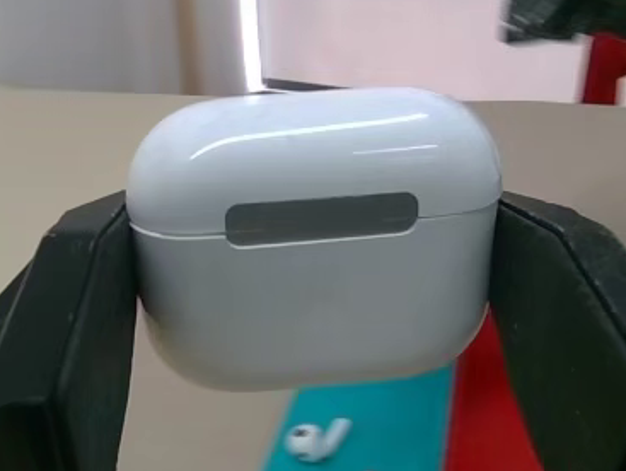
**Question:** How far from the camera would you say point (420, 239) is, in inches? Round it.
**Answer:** about 4 in

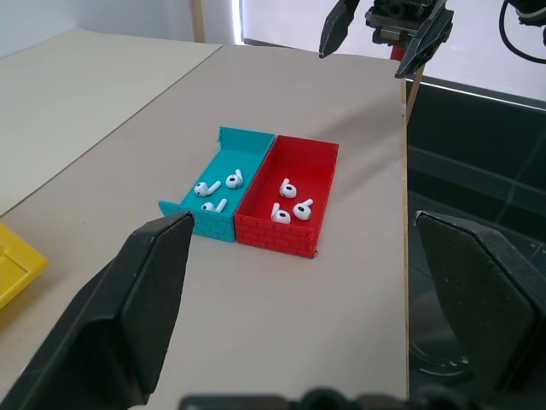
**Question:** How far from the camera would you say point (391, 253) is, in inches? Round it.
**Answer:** about 11 in

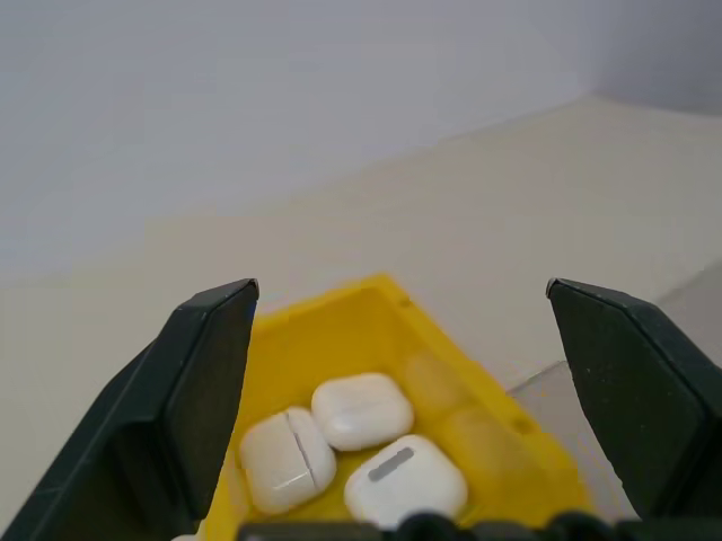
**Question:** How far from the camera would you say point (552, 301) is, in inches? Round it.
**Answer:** about 4 in

